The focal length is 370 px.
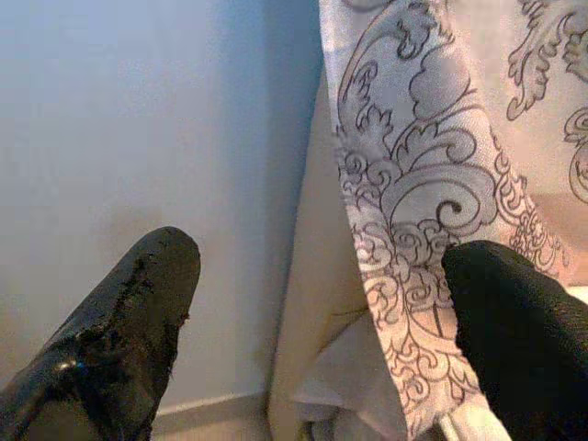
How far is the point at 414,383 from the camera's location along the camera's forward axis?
267 mm

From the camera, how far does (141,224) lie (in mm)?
468

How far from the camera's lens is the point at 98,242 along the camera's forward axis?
46.8 centimetres

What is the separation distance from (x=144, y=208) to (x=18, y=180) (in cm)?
12.9

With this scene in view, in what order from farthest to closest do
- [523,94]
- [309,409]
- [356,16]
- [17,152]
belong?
[309,409]
[17,152]
[523,94]
[356,16]

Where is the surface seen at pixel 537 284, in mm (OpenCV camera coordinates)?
(49, 13, 74)

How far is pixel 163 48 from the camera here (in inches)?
13.51

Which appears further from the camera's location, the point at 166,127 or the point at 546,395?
the point at 166,127

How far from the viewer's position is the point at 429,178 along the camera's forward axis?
25.2 cm

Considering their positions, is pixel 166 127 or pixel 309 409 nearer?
pixel 166 127

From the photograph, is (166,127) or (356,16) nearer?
(356,16)

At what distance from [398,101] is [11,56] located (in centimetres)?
32.5

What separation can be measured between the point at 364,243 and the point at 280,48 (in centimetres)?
22.4

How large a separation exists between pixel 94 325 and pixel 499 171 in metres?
0.262

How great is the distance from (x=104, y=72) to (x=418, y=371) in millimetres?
371

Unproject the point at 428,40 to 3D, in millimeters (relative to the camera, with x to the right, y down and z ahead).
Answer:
(87, -114, 238)

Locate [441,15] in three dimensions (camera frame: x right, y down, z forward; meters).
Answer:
(0.095, -0.130, 0.236)

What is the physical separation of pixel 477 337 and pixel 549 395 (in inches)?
0.86

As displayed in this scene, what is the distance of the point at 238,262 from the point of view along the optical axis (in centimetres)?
55.5

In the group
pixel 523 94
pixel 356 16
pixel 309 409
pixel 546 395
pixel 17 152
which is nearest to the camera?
pixel 546 395

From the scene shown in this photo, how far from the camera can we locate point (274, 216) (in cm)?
51.3

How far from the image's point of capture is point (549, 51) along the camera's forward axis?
283mm

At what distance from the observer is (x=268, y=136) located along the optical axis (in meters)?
0.432
